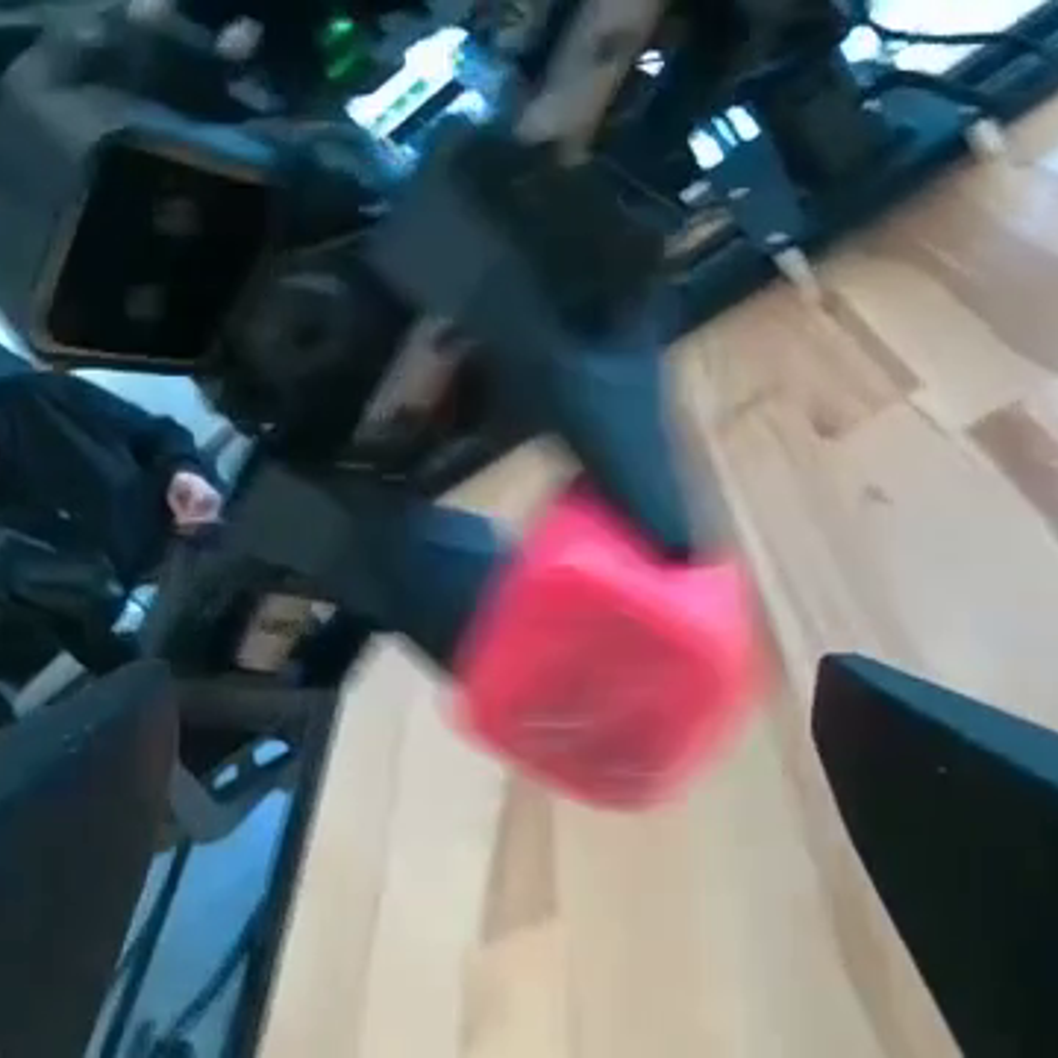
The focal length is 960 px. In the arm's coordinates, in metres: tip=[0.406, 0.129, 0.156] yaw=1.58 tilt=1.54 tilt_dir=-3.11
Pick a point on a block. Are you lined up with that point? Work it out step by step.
Block: at (603, 653)
Spot straight below the gripper: below the picture
Offset right in the picture: about 0.007 m
Offset up in the picture: about 0.018 m
Picture right, in the arm's axes = (cos(yaw), sin(yaw)) = (cos(1.58), sin(1.58)) = (-0.009, 1.000)
Picture up, in the arm's axes = (-sin(yaw), cos(yaw)) = (-1.000, -0.009)
Move = offset right * picture right + offset up * picture up = 0.007 * (-0.009, 1.000) + 0.018 * (-1.000, -0.009) = (-0.018, 0.007) m
Goal = tip + move = (0.406, 0.129) + (-0.018, 0.007) = (0.388, 0.136) m
Length of the move = sqrt((-0.018)^2 + 0.007^2) = 0.019 m
Lined up (within 0.02 m)? 0.019 < 0.02, so yes
